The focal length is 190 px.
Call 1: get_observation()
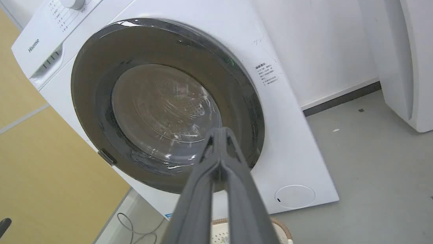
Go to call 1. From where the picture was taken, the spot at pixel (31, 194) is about 85.2 centimeters away.
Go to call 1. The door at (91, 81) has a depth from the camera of 44.4 centimeters.
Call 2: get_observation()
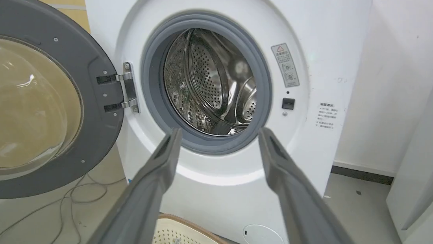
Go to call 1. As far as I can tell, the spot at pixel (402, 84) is 56.2 centimeters from the camera.
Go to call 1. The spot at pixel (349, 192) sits 59.4 centimeters from the camera.
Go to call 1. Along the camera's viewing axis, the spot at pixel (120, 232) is 108.8 centimeters out.
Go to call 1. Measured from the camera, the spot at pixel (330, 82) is 88.2 centimeters away.
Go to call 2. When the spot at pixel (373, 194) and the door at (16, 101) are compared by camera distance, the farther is the spot at pixel (373, 194).
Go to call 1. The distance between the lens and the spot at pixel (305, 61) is 85.5 centimeters.
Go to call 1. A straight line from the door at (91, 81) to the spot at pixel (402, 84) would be 85.5 centimeters long.
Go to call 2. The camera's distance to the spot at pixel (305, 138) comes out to 37.4 centimeters.
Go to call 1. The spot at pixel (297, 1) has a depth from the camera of 74.9 centimeters.
